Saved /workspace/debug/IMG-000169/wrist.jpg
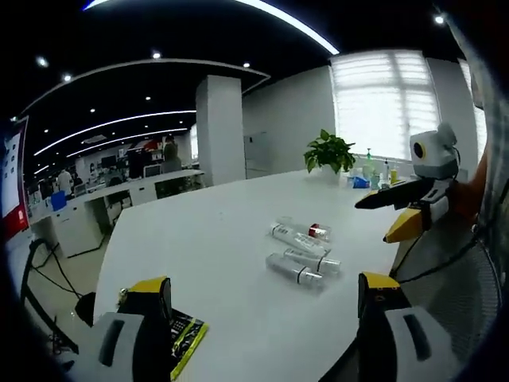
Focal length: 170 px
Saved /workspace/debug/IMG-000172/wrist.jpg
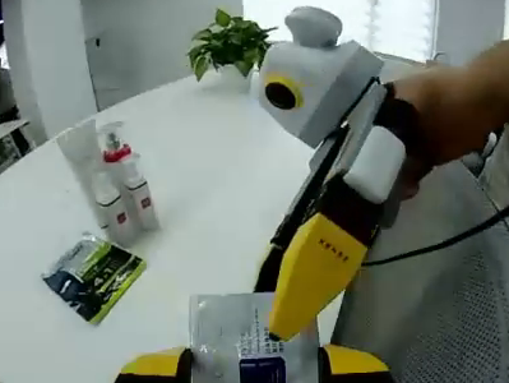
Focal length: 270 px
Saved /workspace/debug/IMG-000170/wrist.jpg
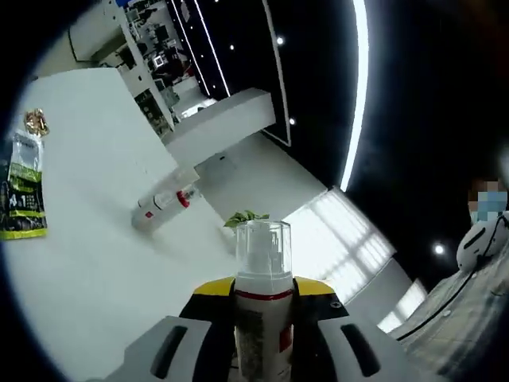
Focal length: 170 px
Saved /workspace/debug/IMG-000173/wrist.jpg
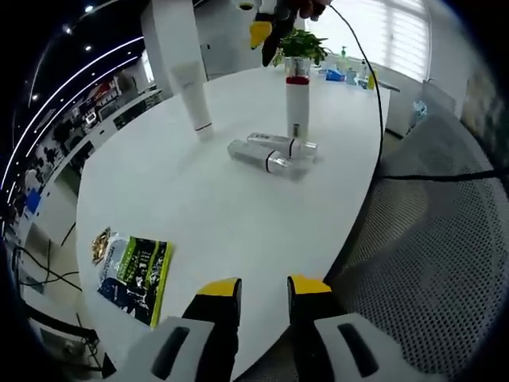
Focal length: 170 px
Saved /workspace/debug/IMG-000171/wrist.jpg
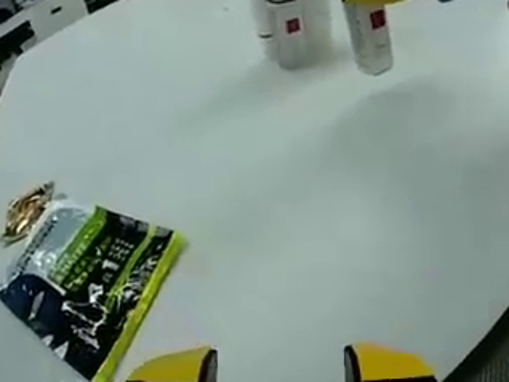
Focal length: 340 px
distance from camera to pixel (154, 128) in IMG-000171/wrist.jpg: 0.33 m.
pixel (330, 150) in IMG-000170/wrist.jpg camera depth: 2.84 m.
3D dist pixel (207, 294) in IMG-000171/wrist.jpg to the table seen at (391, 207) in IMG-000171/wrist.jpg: 0.13 m.
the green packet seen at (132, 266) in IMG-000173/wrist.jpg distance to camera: 0.17 m.
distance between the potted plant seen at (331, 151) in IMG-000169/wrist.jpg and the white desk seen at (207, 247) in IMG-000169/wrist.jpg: 0.96 m.
